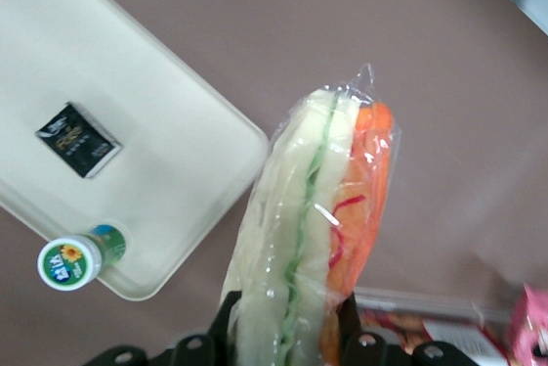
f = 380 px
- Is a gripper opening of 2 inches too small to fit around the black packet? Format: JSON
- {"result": true}
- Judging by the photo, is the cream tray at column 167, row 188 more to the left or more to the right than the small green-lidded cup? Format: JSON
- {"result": "right"}
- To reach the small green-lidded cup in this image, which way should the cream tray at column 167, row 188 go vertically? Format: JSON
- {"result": "down"}
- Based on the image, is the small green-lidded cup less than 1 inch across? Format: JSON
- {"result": false}
